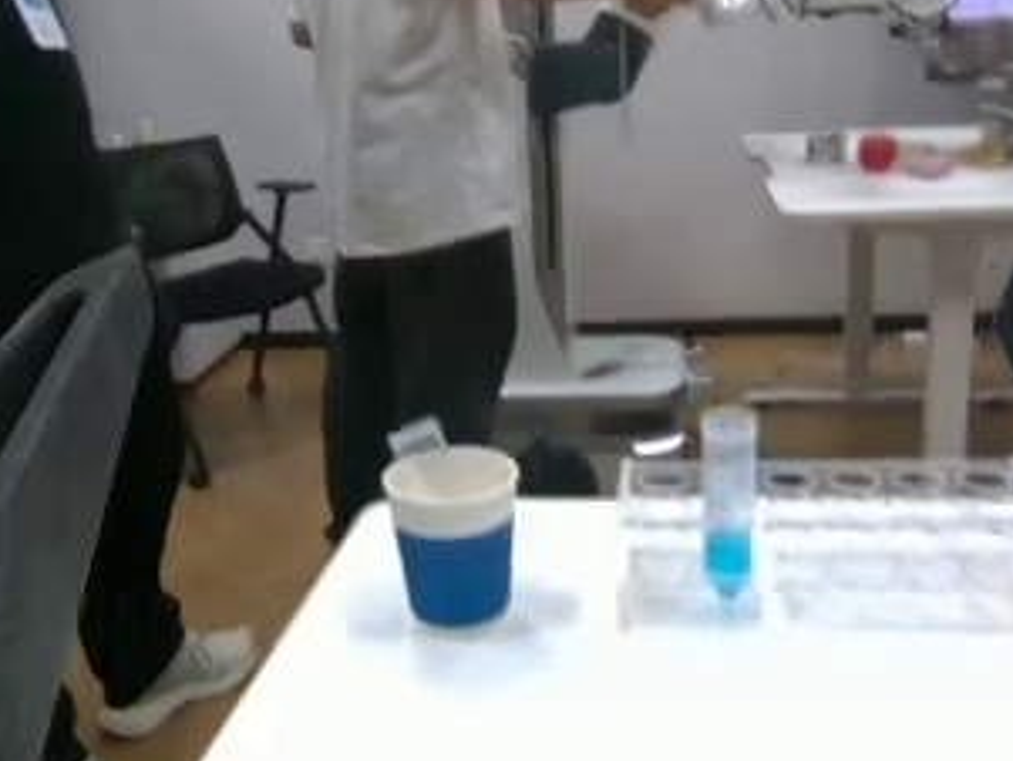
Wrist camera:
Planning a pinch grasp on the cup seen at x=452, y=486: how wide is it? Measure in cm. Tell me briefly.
About 6.4 cm across.
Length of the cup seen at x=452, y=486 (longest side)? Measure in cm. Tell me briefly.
10.0 cm end to end.
